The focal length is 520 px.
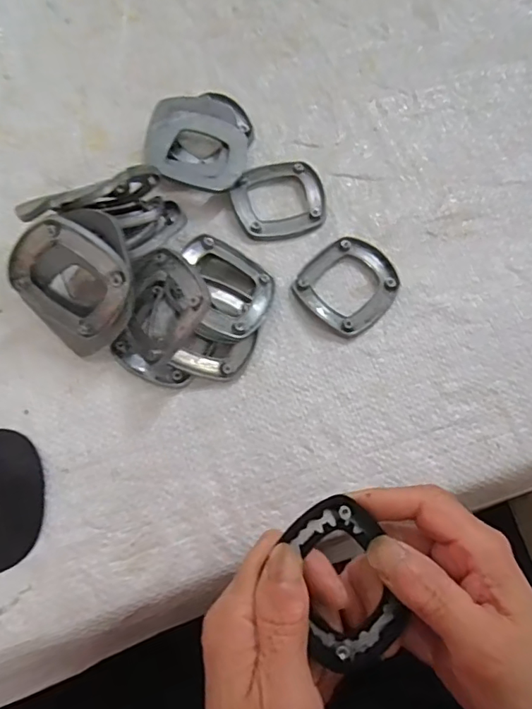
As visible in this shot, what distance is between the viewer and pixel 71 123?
14.43 inches

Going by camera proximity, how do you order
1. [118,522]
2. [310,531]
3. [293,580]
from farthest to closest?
[118,522]
[310,531]
[293,580]

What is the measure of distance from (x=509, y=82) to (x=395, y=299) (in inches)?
8.35

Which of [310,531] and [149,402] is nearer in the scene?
[310,531]

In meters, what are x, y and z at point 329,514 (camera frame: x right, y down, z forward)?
(0.028, 0.070, 0.225)

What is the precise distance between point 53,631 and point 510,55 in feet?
1.63

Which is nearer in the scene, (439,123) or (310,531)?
(310,531)

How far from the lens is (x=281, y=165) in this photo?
356mm

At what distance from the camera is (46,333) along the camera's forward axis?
31.2 cm

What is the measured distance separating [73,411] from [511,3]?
462 mm

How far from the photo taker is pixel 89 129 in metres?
0.37

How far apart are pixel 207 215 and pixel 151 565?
0.22 metres

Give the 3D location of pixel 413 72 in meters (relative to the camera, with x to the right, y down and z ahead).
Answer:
(0.113, -0.215, 0.395)

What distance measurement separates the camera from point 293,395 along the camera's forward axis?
304 mm

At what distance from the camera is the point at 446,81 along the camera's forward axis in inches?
15.44

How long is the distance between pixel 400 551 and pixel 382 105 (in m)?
0.32

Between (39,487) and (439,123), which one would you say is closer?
(39,487)

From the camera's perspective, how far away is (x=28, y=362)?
1.003ft

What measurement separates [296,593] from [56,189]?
0.29m

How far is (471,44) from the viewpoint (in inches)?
16.08

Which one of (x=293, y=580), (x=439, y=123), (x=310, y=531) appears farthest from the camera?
(x=439, y=123)

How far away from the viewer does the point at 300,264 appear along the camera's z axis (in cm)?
33.2

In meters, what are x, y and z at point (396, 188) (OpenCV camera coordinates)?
(0.090, -0.114, 0.355)
